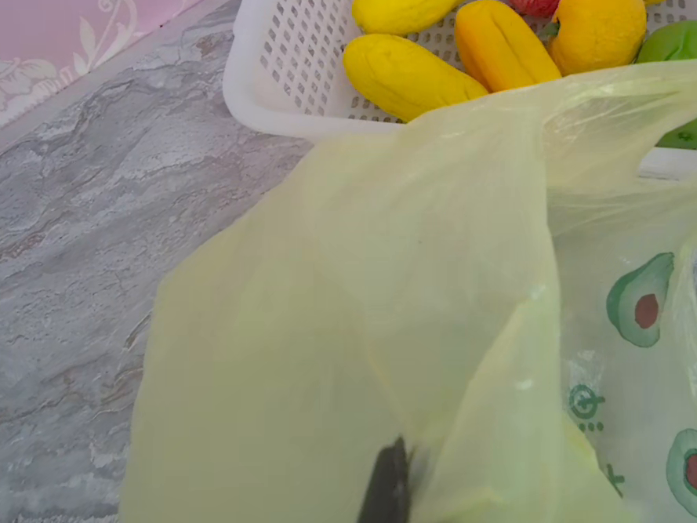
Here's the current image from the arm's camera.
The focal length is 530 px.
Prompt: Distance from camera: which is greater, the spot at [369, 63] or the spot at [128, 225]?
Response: The spot at [128, 225] is the farther one.

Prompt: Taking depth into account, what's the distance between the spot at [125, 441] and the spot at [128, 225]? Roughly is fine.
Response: I'd say 6 in.

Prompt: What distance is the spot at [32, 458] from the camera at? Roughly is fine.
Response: Depth: 15 in.

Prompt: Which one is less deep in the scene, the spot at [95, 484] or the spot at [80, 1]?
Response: The spot at [95, 484], I think.

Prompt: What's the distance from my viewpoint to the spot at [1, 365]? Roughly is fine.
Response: About 16 in from the camera.

